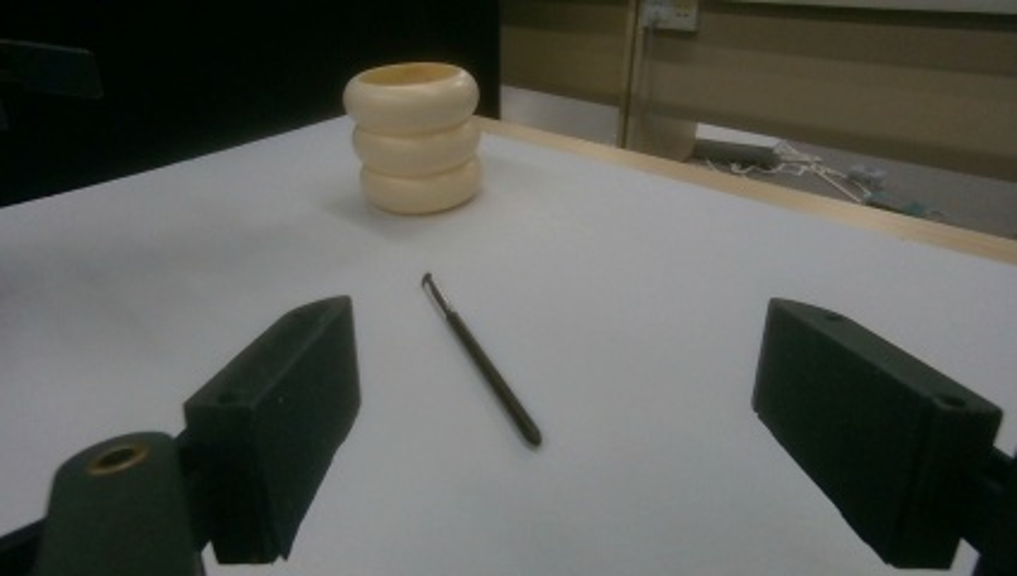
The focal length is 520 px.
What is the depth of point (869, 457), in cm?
7.3
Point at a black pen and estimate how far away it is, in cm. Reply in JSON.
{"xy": [500, 387], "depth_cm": 25.2}
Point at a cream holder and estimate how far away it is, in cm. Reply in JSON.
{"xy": [411, 102], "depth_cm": 36.8}
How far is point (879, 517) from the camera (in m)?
0.072
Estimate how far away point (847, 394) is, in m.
0.077
